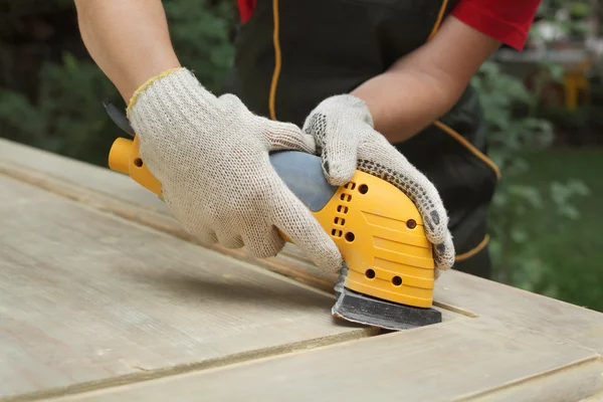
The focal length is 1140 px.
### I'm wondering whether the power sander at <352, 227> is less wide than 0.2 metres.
yes

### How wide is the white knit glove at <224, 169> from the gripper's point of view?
roughly 0.094 metres

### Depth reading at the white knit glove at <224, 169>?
roughly 0.784 metres

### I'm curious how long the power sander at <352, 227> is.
roughly 0.256 metres

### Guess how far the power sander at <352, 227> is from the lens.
roughly 0.781 metres

